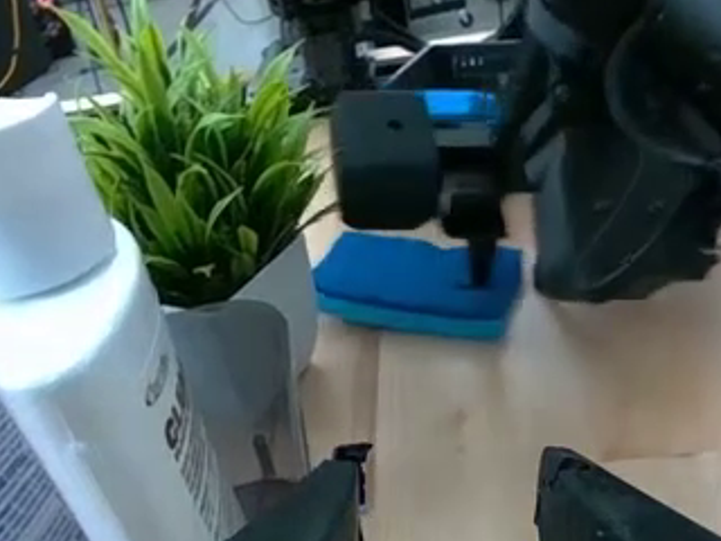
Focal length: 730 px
**To tow the white bottle at (70, 343) further from the centre of the photo, which side of it should the rope be tied to, left or right?**
left

**Which border of the frame, right or left, lies nearest the white bottle at (70, 343)?**
left

**If the blue sponge and the white bottle at (70, 343) were slid sideways until both sat on one line of sight from the camera, which would block the view of the other, the blue sponge or the white bottle at (70, 343)?**
the white bottle

**If the blue sponge were perfectly sharp in this shot, would any blur on the white bottle at (70, 343) come from it being behind the focus or in front of the focus?**
in front of the focus

